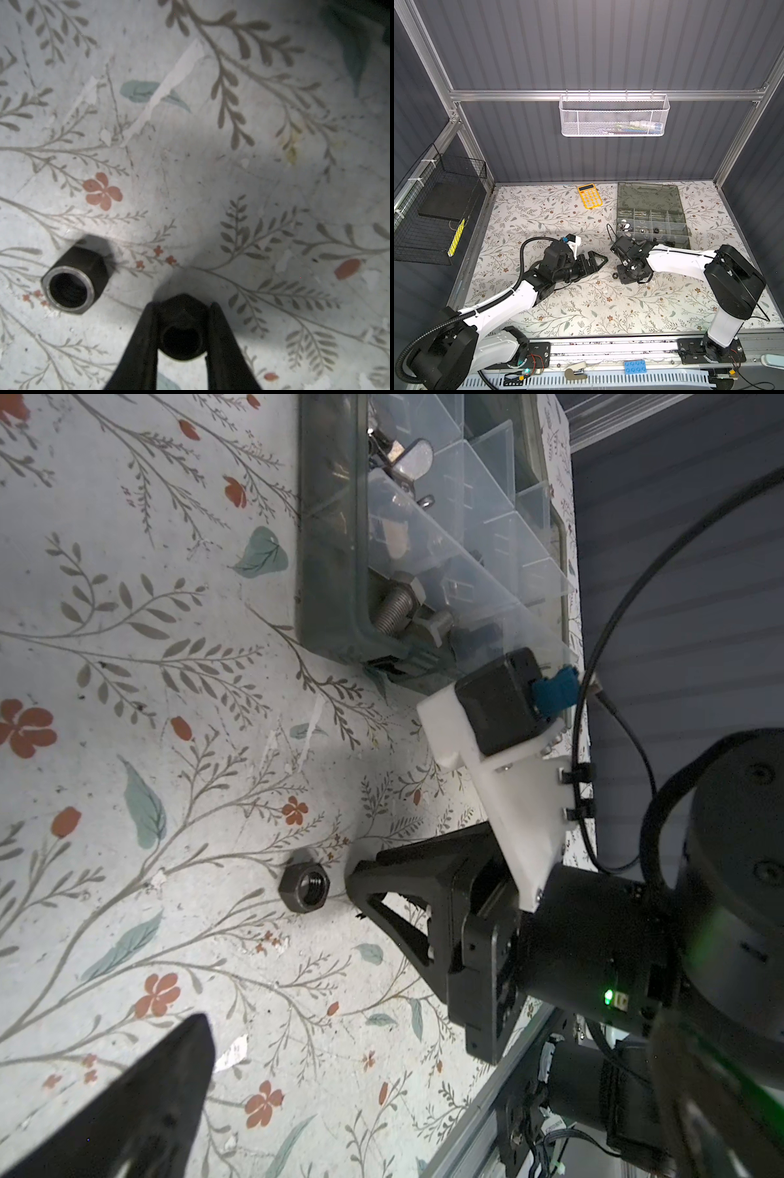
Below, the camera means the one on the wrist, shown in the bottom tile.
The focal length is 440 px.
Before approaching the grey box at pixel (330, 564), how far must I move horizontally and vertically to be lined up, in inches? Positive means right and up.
(-2, 3)
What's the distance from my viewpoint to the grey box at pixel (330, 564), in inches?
8
